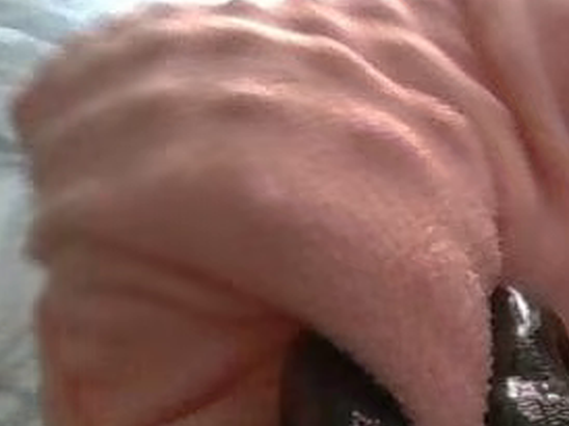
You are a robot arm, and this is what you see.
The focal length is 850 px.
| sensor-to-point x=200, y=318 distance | 102mm |
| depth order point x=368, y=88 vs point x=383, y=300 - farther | point x=368, y=88 |
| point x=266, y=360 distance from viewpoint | 94mm |
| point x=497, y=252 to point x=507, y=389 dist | 24mm |
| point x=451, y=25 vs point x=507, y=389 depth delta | 70mm |
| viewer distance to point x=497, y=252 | 92mm |
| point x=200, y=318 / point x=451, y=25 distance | 69mm |
